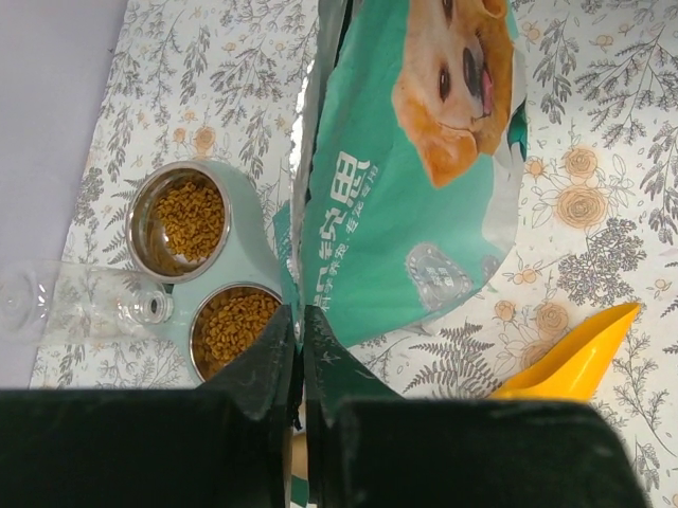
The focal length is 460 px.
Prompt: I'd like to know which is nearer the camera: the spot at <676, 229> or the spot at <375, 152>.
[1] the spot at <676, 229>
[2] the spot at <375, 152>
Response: 2

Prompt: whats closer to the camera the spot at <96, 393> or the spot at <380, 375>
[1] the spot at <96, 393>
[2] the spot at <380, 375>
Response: 1

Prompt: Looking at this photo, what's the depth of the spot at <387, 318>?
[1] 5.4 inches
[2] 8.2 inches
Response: 2

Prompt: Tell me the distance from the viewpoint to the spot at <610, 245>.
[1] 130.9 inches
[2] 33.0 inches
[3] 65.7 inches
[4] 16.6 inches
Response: 4

